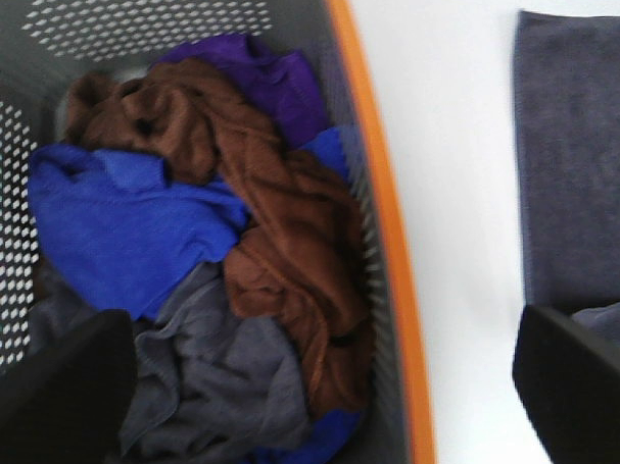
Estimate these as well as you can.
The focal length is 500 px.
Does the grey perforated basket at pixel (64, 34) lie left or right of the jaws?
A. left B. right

A

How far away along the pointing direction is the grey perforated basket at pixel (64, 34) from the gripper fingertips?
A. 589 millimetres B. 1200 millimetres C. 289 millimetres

C

